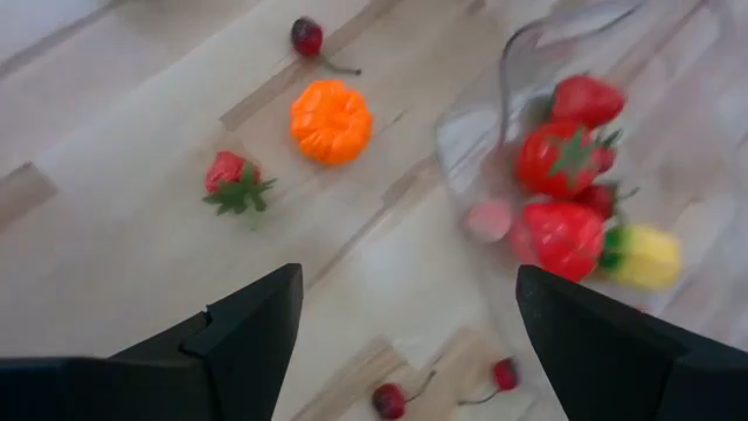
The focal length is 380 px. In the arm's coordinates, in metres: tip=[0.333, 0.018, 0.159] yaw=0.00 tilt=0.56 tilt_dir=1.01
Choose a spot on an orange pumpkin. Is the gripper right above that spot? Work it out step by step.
Orange pumpkin: at (332, 121)
Spot straight below the gripper: (320, 269)
Error right in the image ≈ -0.002 m
Error up in the image ≈ 0.089 m
Image right, in the arm's axes = (cos(yaw), sin(yaw)) = (cos(0.00), sin(0.00)) = (1.000, 0.000)
Image up, in the arm's axes = (-sin(yaw), cos(yaw)) = (0.000, 1.000)
Move = error right × image right + error up × image up = -0.002 × (1.000, 0.000) + 0.089 × (0.000, 1.000) = (-0.002, 0.089) m
Goal = tip + move = (0.333, 0.018) + (-0.002, 0.089) = (0.331, 0.107) m
Length of the move = √((-0.002)² + 0.089²) = 0.089 m
Lined up (within 0.02 m)? 0.089 ≥ 0.02, so no
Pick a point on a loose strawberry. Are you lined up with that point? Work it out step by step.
Loose strawberry: at (234, 184)
Spot straight below the gripper: (320, 269)
Error right in the image ≈ -0.056 m
Error up in the image ≈ 0.049 m
Image right, in the arm's axes = (cos(yaw), sin(yaw)) = (cos(0.00), sin(0.00)) = (1.000, 0.000)
Image up, in the arm's axes = (-sin(yaw), cos(yaw)) = (0.000, 1.000)
Move = error right × image right + error up × image up = -0.056 × (1.000, 0.000) + 0.049 × (0.000, 1.000) = (-0.056, 0.049) m
Goal = tip + move = (0.333, 0.018) + (-0.056, 0.049) = (0.277, 0.067) m
Length of the move = √((-0.056)² + 0.049²) = 0.074 m
Lined up (within 0.02 m)? 0.074 ≥ 0.02, so no
